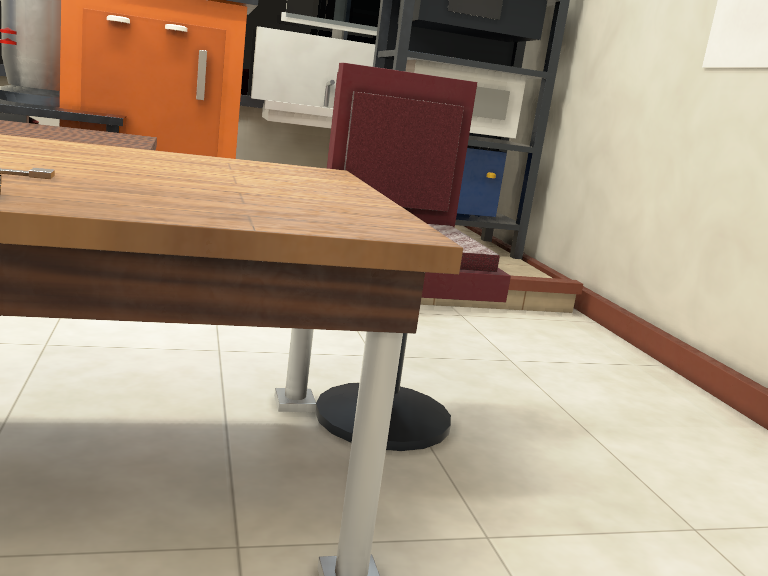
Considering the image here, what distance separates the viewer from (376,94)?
224.6 centimetres

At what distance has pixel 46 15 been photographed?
11.929 feet

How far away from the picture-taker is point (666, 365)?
3.247m

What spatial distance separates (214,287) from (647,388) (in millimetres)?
2213

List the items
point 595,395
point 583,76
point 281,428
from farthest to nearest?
point 583,76 → point 595,395 → point 281,428

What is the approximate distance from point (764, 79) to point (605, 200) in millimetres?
1136

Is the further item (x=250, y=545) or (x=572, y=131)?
(x=572, y=131)

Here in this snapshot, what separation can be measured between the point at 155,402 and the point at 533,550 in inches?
47.52

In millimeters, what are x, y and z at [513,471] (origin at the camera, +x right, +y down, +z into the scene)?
(377, 535, 2111)

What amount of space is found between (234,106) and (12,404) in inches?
88.91

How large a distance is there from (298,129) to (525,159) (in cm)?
190.1

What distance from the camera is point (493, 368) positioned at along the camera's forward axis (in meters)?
2.928

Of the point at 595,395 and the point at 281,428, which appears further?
the point at 595,395

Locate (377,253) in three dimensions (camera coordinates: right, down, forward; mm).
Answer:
(-11, -60, 1254)

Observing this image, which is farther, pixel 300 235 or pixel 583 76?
pixel 583 76

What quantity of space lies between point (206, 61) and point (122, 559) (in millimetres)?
2920

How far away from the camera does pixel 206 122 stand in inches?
153.50

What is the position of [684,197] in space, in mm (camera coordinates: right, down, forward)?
(1363, -410, 3286)

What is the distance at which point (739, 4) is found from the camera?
3.010 metres

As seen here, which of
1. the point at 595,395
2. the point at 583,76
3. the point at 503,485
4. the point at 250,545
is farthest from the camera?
the point at 583,76

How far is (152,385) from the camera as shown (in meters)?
2.353

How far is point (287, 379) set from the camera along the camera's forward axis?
7.602 feet

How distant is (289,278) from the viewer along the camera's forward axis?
4.165ft
